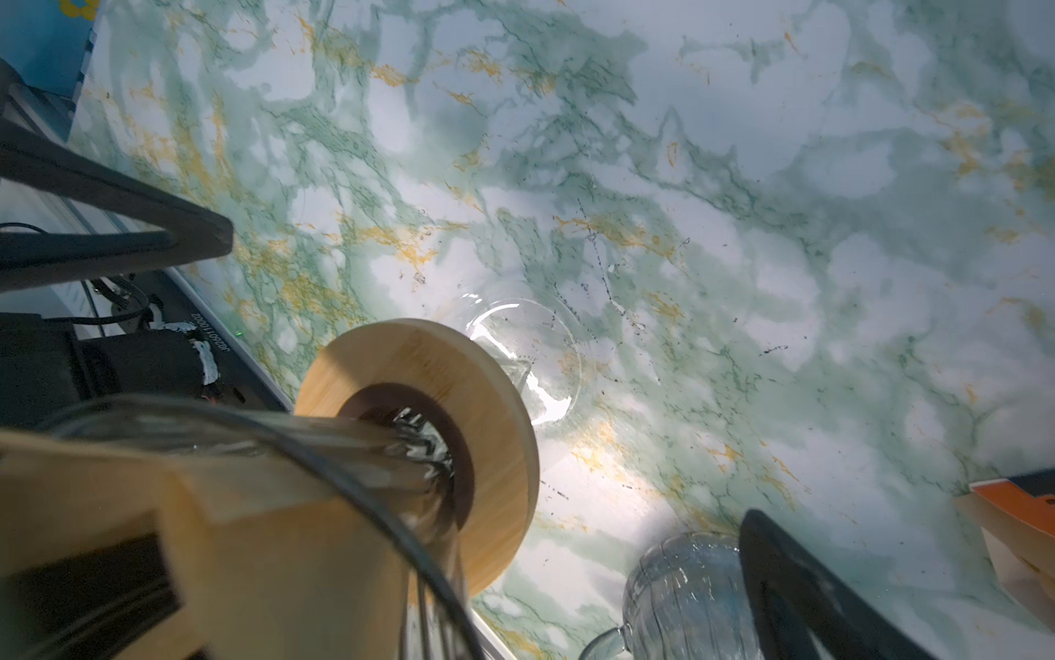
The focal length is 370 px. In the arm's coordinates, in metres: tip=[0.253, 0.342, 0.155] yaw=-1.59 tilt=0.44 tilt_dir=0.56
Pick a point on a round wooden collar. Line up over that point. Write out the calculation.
Round wooden collar: at (412, 363)
Spot straight below the gripper: (611, 381)
Offset right in the picture ≈ -0.057 m
Offset up in the picture ≈ 0.034 m
Picture right, in the arm's axes = (cos(yaw), sin(yaw)) = (cos(-1.59), sin(-1.59)) = (-0.019, -1.000)
Picture up, in the arm's axes = (-sin(yaw), cos(yaw)) = (1.000, -0.019)
Move = offset right × picture right + offset up × picture up = -0.057 × (-0.019, -1.000) + 0.034 × (1.000, -0.019) = (0.035, 0.056) m
Target = tip + move = (0.253, 0.342) + (0.035, 0.056) = (0.288, 0.398) m
Length of the move = √(0.035² + 0.056²) = 0.066 m
Lined up before the move (within 0.02 m)? 0.066 ≥ 0.02, so no
